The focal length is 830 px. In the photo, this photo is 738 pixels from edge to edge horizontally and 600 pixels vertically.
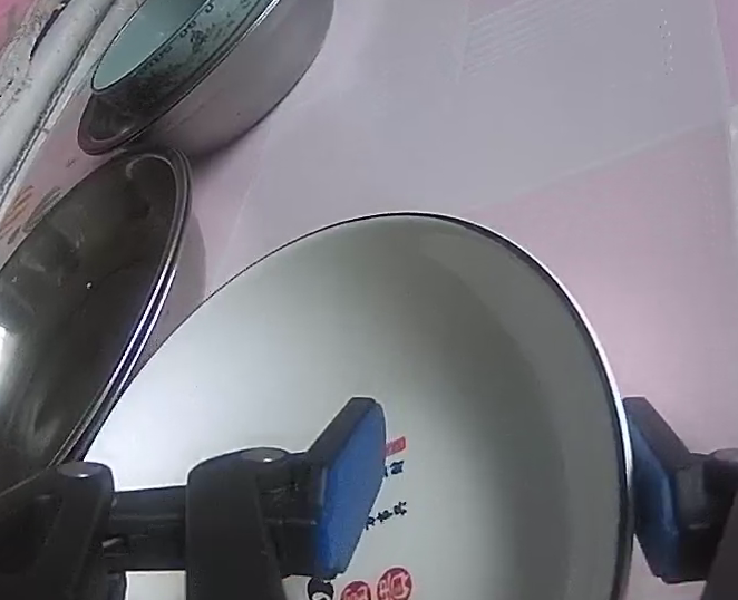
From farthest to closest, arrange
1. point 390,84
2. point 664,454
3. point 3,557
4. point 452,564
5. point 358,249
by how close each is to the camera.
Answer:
point 390,84
point 358,249
point 452,564
point 664,454
point 3,557

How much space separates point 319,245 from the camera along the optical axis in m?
0.21

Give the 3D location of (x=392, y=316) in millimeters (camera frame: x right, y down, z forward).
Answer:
(5, 4, 190)

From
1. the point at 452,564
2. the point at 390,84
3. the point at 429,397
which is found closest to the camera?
the point at 452,564

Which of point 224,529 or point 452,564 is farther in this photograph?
point 452,564

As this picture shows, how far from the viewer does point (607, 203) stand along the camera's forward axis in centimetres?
21.1

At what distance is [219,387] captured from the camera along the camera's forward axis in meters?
0.21

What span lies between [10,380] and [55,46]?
1.808ft

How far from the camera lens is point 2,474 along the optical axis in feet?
1.16

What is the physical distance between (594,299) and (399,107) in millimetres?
139

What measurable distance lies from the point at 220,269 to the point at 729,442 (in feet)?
0.74

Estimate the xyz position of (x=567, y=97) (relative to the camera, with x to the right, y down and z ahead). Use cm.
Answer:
(6.0, -6.2, 24.5)

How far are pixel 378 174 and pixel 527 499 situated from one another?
168 mm

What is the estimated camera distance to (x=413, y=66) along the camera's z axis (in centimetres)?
32.0

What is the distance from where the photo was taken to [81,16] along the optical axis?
857mm

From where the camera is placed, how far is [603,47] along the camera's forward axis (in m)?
0.25

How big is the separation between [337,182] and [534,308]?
0.545 feet

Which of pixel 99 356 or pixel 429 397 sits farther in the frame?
pixel 99 356

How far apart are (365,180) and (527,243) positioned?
0.09m

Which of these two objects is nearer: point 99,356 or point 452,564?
point 452,564

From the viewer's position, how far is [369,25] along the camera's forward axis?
0.37m

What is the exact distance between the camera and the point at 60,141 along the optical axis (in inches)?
24.86

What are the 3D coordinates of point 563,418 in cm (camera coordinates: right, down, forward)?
(3.3, 2.1, 14.2)
